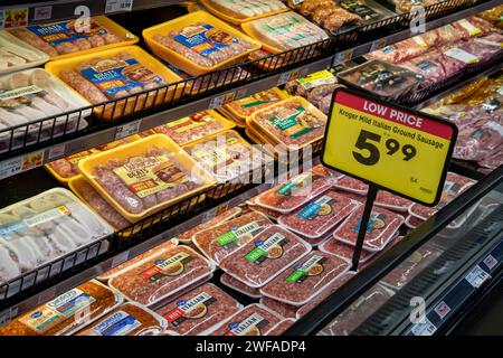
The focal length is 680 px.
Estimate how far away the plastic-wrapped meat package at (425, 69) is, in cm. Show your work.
Endpoints: (400, 66), (437, 51)
Physical size ≈ 24.3 cm
Size in the image = √((437 - 400)² + (66 - 51)²) = 40 px
Distance from the camera = focal length · physical size / size in the image = 680 · 24.3 / 40 = 413.1 cm
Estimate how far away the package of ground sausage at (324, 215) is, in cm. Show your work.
Endpoints: (277, 221), (360, 203)
Physical size ≈ 39.2 cm
Size in the image = √((360 - 277)² + (221 - 203)²) = 85 px
Distance from the camera = focal length · physical size / size in the image = 680 · 39.2 / 85 = 313.6 cm
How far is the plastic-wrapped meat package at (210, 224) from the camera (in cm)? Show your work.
Endpoints: (178, 241), (241, 208)
Physical size ≈ 32.3 cm
Size in the image = √((241 - 178)² + (241 - 208)²) = 71 px
Distance from the camera = focal length · physical size / size in the image = 680 · 32.3 / 71 = 309.4 cm
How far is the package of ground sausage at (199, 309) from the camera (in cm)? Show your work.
Endpoints: (168, 329), (229, 295)
Physical size ≈ 26.3 cm
Size in the image = √((229 - 168)² + (329 - 295)²) = 70 px
Distance from the camera = focal length · physical size / size in the image = 680 · 26.3 / 70 = 255.5 cm
